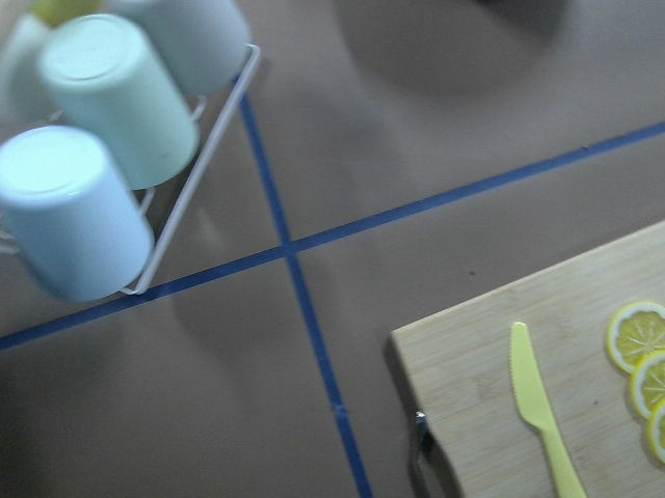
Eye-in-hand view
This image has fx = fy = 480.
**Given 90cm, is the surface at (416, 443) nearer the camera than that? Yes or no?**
Yes.

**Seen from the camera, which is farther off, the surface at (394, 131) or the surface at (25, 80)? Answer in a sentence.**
Between the surface at (394, 131) and the surface at (25, 80), the more distant from the lens is the surface at (394, 131).

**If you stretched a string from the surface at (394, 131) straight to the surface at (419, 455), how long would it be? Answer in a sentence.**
Measured point to point, the surface at (394, 131) and the surface at (419, 455) are 26.4cm apart.

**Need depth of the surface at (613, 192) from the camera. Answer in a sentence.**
The surface at (613, 192) lies at roughly 40.7cm from the camera.

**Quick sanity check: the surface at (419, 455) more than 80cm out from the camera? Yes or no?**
No.

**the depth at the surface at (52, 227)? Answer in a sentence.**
The distance from the camera to the surface at (52, 227) is 24.7cm.

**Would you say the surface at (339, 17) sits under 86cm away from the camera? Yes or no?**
Yes.

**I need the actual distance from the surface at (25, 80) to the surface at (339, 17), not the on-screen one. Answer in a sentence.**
Between the surface at (25, 80) and the surface at (339, 17), the distance is 26.2cm.

